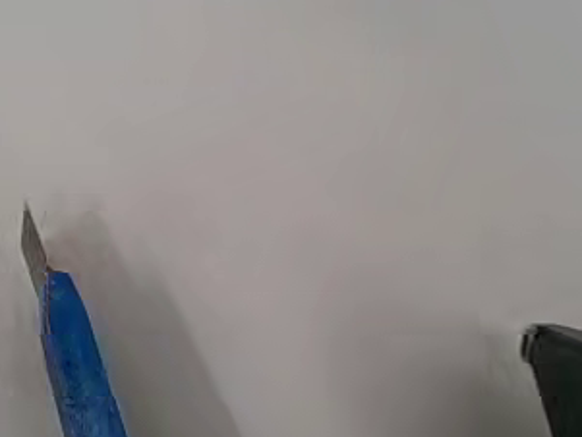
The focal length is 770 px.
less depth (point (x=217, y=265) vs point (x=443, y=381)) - point (x=443, y=381)
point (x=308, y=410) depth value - 11.3 cm
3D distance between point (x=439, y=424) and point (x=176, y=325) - 4.5 cm
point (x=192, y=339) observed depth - 12.3 cm
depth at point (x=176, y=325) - 12.5 cm
